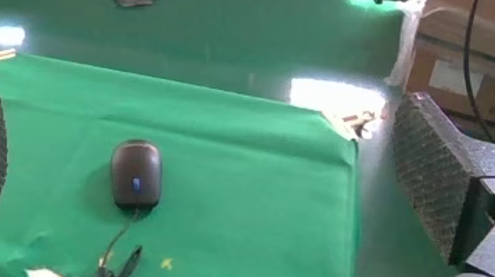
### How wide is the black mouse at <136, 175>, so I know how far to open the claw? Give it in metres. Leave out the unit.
0.058

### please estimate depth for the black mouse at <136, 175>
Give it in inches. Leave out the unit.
27.3

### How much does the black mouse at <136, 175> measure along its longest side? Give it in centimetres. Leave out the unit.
8.2

